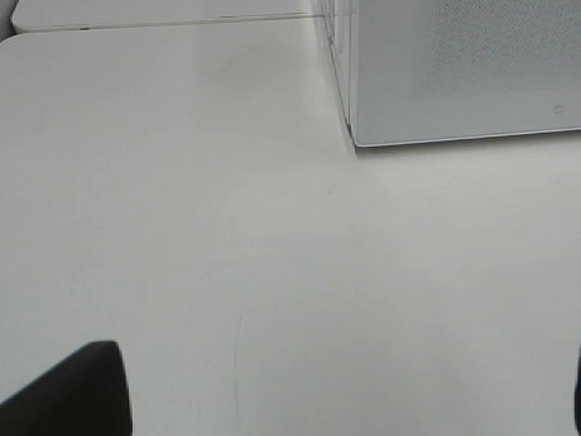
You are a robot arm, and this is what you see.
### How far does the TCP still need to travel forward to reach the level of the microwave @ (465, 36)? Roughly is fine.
Estimated 37 centimeters.

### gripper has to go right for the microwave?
yes

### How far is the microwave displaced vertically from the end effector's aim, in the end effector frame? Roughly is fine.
Nudge it 3 centimeters up.

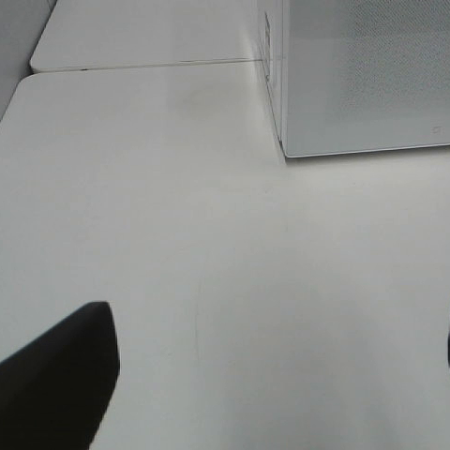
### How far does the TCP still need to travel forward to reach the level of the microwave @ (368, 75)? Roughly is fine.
Estimated 37 centimeters.

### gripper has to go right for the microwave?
yes

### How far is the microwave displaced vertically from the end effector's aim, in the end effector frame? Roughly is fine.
Nudge it 3 centimeters up.

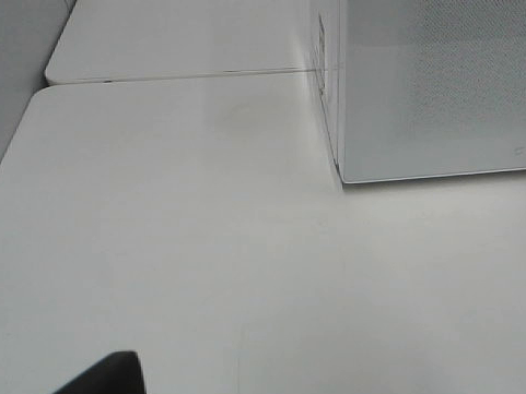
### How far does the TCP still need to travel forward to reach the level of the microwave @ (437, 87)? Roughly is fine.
Estimated 37 centimeters.

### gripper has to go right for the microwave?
yes

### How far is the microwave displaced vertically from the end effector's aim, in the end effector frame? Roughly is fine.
Nudge it 3 centimeters up.

